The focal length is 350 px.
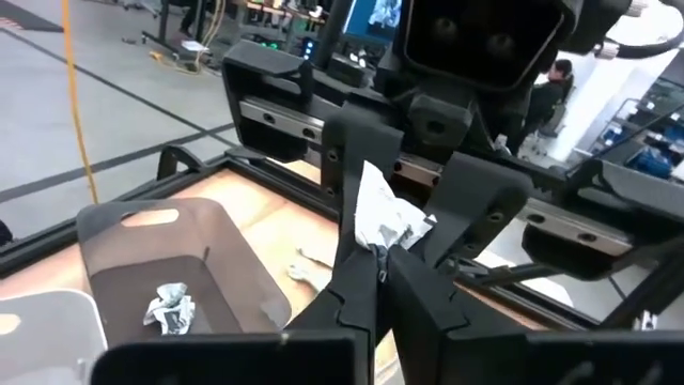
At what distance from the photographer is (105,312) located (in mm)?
326

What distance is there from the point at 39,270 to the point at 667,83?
5.324 m

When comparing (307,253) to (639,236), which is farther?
(307,253)

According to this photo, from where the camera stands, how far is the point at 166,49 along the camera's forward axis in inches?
145.86

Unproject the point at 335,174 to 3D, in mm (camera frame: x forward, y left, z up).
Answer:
(149, 4, 9)

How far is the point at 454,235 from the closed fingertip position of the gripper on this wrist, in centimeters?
3.0

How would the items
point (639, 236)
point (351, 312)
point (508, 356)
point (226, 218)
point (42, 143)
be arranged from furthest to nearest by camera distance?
1. point (42, 143)
2. point (226, 218)
3. point (639, 236)
4. point (351, 312)
5. point (508, 356)

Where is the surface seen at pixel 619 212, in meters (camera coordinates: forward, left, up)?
(0.133, -0.107, -0.006)

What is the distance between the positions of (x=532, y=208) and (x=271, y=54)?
0.122 m

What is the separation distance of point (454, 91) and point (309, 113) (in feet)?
0.205

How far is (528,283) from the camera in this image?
2.199ft

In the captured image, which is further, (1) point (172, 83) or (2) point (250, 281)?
(1) point (172, 83)

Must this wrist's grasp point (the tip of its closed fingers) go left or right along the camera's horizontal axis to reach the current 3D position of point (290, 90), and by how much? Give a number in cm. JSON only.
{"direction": "left", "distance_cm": 3.4}

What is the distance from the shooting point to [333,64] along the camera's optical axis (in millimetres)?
1024

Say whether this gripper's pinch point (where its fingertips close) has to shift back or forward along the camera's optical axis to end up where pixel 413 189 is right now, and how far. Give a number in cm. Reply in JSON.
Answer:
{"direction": "forward", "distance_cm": 4.6}

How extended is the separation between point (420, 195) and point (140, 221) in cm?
33.6

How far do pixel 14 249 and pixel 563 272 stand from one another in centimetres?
45.0

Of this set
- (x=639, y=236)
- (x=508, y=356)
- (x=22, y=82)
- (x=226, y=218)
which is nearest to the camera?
(x=508, y=356)

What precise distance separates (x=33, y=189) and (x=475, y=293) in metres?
1.980

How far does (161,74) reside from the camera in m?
3.382

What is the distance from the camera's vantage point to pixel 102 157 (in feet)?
6.544

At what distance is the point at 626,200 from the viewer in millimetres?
115

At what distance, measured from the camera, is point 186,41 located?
3.754 metres

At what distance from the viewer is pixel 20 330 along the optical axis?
0.806 feet

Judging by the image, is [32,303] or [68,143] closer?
[32,303]

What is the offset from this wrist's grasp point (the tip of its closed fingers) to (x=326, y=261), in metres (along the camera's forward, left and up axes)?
(0.401, 0.037, -0.077)

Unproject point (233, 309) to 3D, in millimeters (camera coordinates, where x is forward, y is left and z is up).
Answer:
(380, 123, -125)
